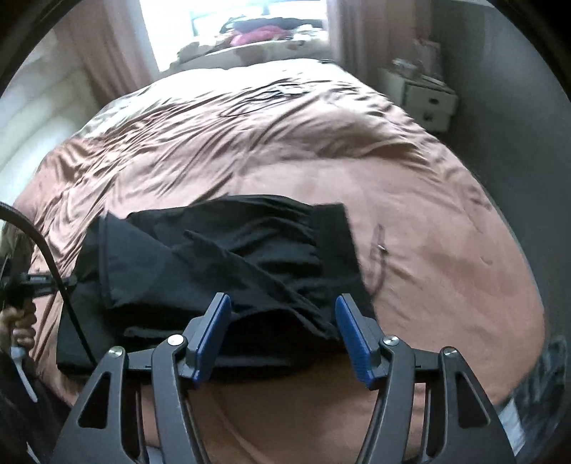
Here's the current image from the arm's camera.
How far away does point (314, 130) sit from the point where this was shot?
[A] 102 millimetres [B] 207 millimetres [C] 859 millimetres [D] 422 millimetres
D
Can you tell how far point (322, 363) is from the camera?
[A] 200 millimetres [B] 68 millimetres [C] 116 millimetres
A
depth of point (344, 361)
[A] 108 millimetres [B] 198 millimetres [C] 364 millimetres [D] 670 millimetres
B
Relative to the camera, is point (299, 225) farther off than point (353, 276)?
[A] No [B] Yes
B
Tell me if point (224, 121) is nearer to the camera than 1000 millimetres.
[A] No [B] Yes
B
